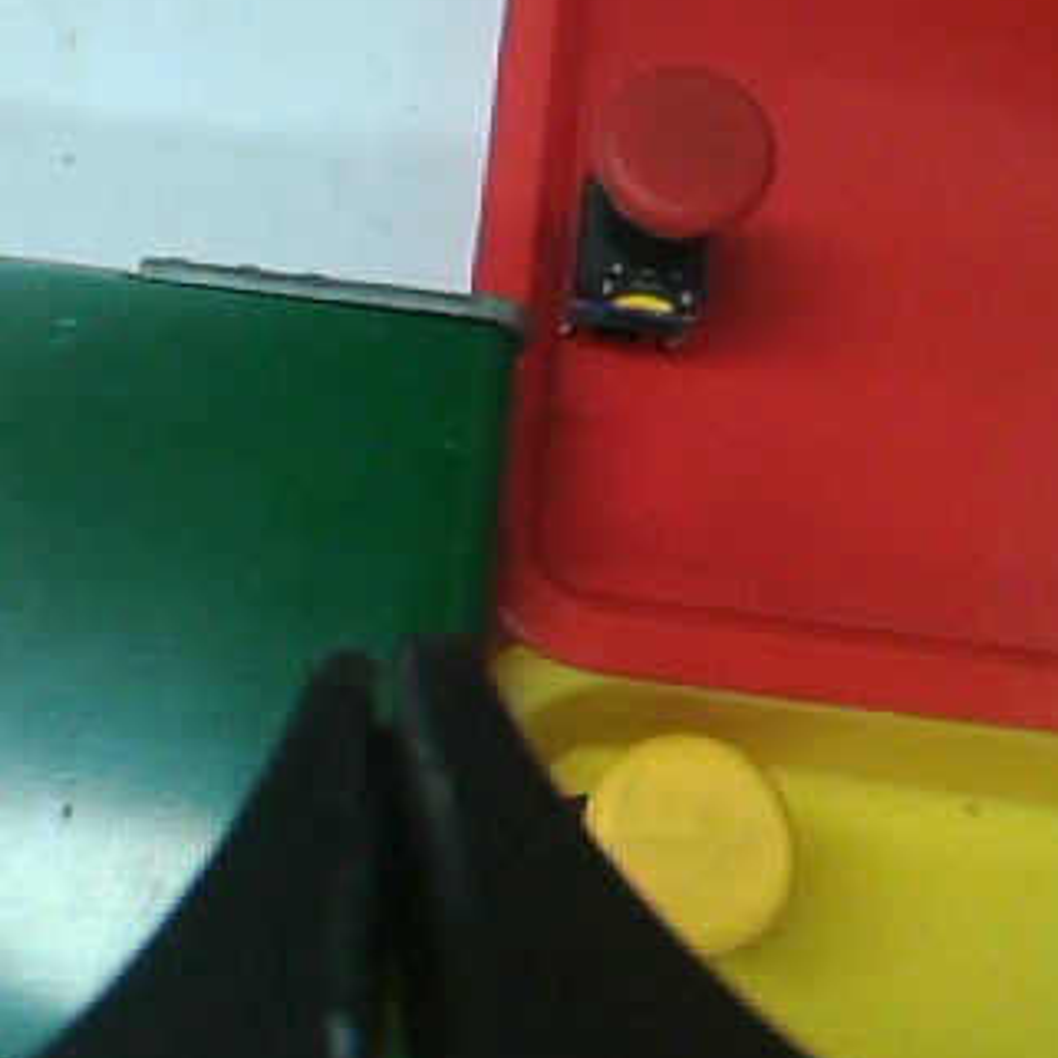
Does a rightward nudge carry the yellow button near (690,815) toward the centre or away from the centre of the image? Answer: Away from the centre
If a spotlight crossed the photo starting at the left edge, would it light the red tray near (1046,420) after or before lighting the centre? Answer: After
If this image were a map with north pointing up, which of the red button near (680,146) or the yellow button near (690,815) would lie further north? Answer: The red button
